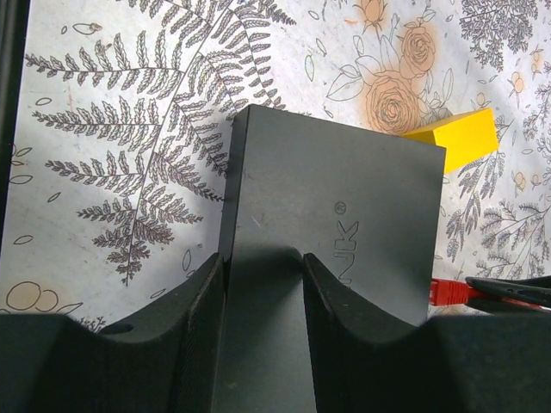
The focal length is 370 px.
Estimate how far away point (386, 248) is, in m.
0.166
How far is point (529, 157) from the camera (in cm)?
26.7
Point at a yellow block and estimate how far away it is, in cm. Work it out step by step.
Position in the image: (463, 132)
Edge pixels: (445, 119), (462, 165)
Apparent size = √((462 − 445)² + (165 − 119)²) = 49 px
Physical size ≈ 2.7 cm
Depth = focal length × physical size / apparent size = 370 × 2.7 / 49 = 20.4 cm
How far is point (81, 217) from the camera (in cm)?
14.0
